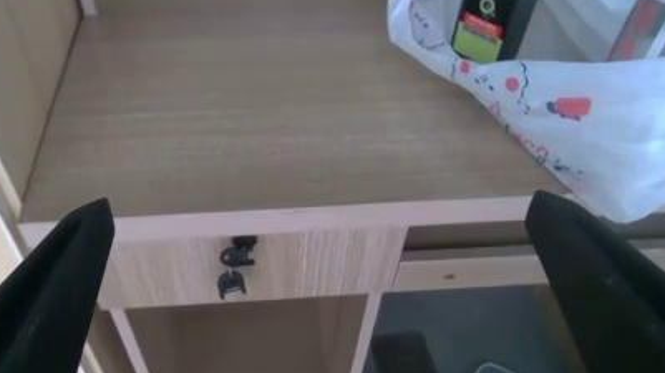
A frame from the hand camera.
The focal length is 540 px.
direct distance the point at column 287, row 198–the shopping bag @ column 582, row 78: 232 millimeters
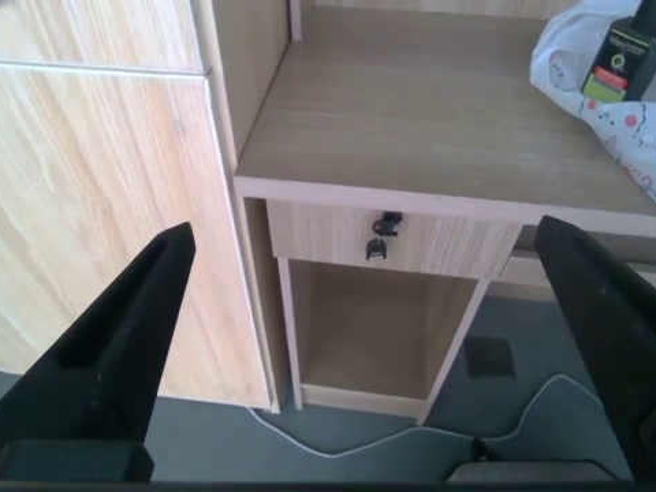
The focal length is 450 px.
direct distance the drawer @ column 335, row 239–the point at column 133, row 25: 305 millimeters
